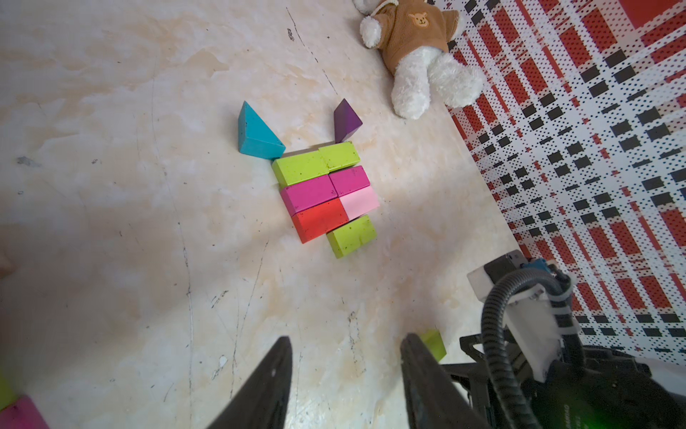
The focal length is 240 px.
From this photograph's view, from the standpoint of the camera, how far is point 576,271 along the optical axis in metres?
0.553

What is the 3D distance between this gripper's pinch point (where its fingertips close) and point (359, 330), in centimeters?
18.3

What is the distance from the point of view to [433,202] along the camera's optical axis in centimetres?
42.6

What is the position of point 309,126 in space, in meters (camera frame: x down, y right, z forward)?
(-0.106, -0.049, 0.318)

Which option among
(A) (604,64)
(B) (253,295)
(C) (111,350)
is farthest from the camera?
(A) (604,64)

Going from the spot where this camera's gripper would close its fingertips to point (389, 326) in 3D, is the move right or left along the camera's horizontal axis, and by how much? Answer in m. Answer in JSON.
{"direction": "right", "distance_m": 0.050}

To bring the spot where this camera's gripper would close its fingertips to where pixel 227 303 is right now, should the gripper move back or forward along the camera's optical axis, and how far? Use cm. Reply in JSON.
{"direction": "forward", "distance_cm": 10.7}

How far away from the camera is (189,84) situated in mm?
243

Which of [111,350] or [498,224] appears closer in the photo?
[111,350]

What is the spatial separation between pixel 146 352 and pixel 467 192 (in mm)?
538

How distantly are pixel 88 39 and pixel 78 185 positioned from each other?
0.416 feet

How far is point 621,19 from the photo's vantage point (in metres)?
0.411

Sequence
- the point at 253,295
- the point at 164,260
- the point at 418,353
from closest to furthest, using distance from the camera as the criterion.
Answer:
the point at 418,353, the point at 164,260, the point at 253,295

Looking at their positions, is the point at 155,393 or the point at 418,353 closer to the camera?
the point at 418,353

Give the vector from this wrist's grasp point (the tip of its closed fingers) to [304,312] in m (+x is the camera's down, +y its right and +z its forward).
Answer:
(0.042, -0.041, 0.142)

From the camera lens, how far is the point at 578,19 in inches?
17.46

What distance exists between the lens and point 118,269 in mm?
171

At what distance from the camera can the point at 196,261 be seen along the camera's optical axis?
0.200m

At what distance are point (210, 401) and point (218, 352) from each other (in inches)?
1.16

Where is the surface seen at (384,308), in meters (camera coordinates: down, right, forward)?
(0.109, 0.046, 0.293)

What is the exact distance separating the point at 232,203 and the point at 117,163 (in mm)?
87

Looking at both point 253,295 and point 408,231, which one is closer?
point 253,295

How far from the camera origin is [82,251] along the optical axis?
6.46 inches

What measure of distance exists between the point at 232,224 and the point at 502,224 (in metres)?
0.567

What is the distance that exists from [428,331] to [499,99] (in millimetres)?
520

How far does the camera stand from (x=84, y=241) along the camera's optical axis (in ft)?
0.545

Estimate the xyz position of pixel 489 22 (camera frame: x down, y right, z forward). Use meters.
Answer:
(-0.391, 0.313, 0.530)
